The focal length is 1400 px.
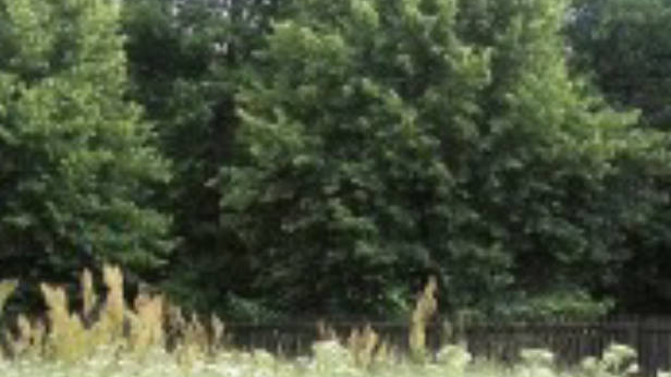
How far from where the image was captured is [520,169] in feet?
75.5

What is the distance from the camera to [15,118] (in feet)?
76.4

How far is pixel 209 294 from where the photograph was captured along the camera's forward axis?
2605 centimetres

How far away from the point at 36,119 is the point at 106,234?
2.22 m

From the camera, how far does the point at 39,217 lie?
23291 mm

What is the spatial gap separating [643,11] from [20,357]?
22.6m

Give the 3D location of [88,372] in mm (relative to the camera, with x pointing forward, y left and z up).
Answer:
(7195, 1266, -941)

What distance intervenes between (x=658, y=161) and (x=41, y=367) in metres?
18.8

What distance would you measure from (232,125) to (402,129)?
7023 mm

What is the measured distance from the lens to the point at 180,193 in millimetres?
27722

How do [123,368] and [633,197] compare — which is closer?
[123,368]

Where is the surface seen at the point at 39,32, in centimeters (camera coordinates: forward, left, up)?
(2392, 507, 268)

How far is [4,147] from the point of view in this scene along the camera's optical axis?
23.5 metres

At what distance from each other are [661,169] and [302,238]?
693 centimetres

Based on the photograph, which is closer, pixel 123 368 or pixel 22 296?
pixel 123 368

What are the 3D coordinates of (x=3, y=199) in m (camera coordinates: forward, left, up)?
(23.65, 5.61, -0.19)

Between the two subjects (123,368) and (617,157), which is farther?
(617,157)

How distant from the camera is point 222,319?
2333cm

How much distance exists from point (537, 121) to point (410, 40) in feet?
8.12

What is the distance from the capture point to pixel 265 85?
26089mm

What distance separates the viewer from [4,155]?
2350cm
